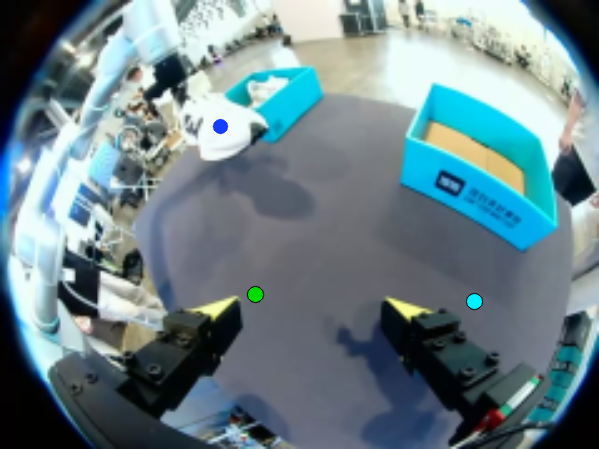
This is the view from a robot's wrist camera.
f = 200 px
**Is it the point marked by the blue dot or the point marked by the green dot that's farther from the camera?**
point marked by the green dot

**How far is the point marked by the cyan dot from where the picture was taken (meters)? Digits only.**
0.269

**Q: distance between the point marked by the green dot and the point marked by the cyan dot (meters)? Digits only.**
0.462

